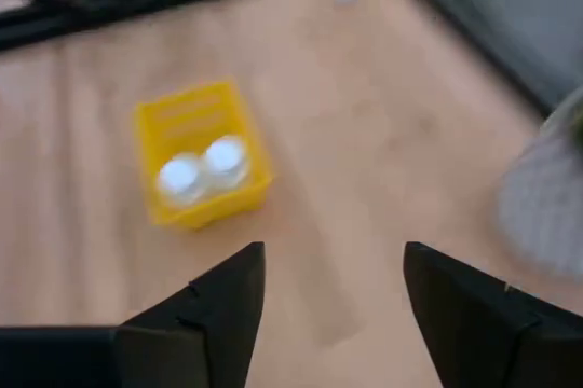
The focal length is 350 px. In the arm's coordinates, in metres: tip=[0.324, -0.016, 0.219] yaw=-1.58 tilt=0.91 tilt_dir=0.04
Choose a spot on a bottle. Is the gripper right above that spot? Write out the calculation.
Bottle: at (225, 160)
Spot straight below the gripper: (328, 354)
Gap right in the image ≈ -0.087 m
Gap up in the image ≈ 0.153 m
Image right, in the arm's axes = (cos(yaw), sin(yaw)) = (cos(-1.58), sin(-1.58)) = (-0.009, -1.000)
Image up, in the arm's axes = (-sin(yaw), cos(yaw)) = (1.000, -0.009)
Move = gap right · image right + gap up · image up = -0.087 · (-0.009, -1.000) + 0.153 · (1.000, -0.009) = (0.154, 0.086) m
Target = tip + move = (0.324, -0.016) + (0.154, 0.086) = (0.478, 0.070) m
Length of the move = √(0.154² + 0.086²) = 0.176 m
Lined up (within 0.02 m)? 0.176 ≥ 0.02, so no
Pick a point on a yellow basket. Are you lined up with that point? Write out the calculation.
Yellow basket: at (191, 118)
Spot straight below the gripper: (328, 354)
Gap right in the image ≈ -0.149 m
Gap up in the image ≈ 0.253 m
Image right, in the arm's axes = (cos(yaw), sin(yaw)) = (cos(-1.58), sin(-1.58)) = (-0.009, -1.000)
Image up, in the arm's axes = (-sin(yaw), cos(yaw)) = (1.000, -0.009)
Move = gap right · image right + gap up · image up = -0.149 · (-0.009, -1.000) + 0.253 · (1.000, -0.009) = (0.254, 0.147) m
Target = tip + move = (0.324, -0.016) + (0.254, 0.147) = (0.578, 0.131) m
Length of the move = √(0.254² + 0.147²) = 0.293 m
Lined up (within 0.02 m)? 0.293 ≥ 0.02, so no
